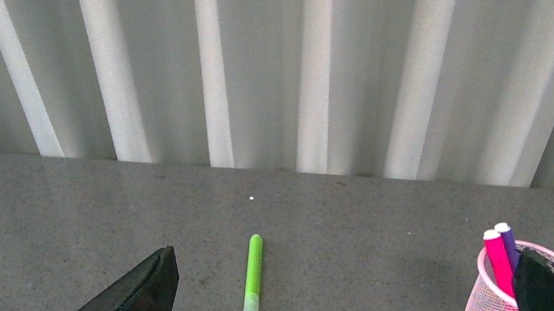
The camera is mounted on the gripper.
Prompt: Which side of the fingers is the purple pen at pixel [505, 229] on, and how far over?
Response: 17.3 centimeters right or so.

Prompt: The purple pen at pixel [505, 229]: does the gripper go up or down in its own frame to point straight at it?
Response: Move the gripper down.

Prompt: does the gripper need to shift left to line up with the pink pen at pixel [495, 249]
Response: no

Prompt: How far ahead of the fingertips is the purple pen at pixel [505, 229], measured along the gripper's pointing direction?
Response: Something like 22.2 centimeters.

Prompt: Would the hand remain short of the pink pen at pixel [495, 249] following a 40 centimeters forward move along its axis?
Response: no

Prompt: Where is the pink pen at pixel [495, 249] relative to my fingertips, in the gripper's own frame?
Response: Go 16.2 centimeters right, 17.1 centimeters down and 21.0 centimeters forward.

